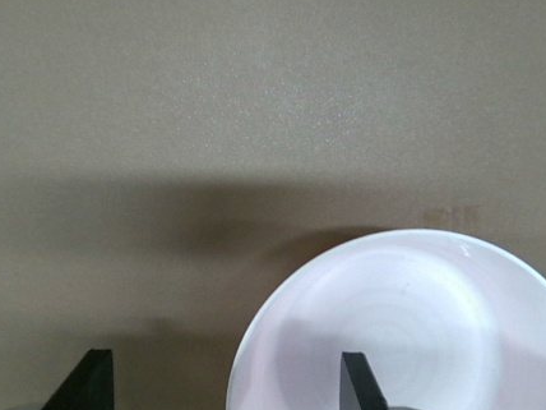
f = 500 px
From where the picture was taken, the bowl located at (445, 345) is about 20 cm away.
Pixel (234, 290) lies at a distance from the bowl located at (445, 345) of about 9 cm.
From the lens, pixel (466, 15) is about 19 cm away.
Pixel (408, 9) appears at a camera distance of 19 cm.
The segment joining pixel (466, 15) and pixel (225, 233) has a length of 13 cm.
